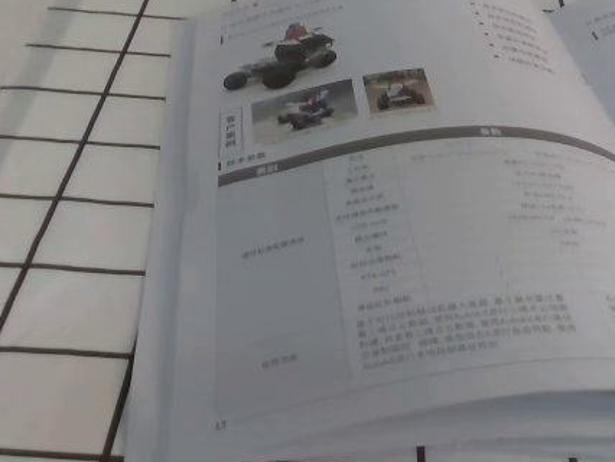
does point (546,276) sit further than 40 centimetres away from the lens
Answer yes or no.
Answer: no
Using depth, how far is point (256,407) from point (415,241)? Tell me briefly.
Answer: About 8.2 centimetres, straight-line.
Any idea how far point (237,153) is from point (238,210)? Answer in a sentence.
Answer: I'd say 3.8 centimetres.
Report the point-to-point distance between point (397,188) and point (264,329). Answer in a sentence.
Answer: It comes to 7.6 centimetres.
